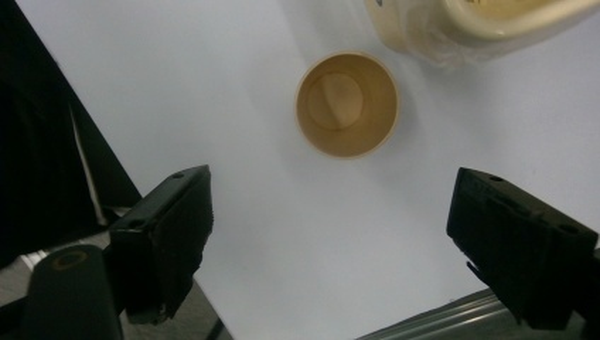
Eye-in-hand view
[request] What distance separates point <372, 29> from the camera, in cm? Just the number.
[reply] 27.2
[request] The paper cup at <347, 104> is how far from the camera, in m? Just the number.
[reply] 0.288
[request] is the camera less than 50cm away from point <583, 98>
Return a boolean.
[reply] true
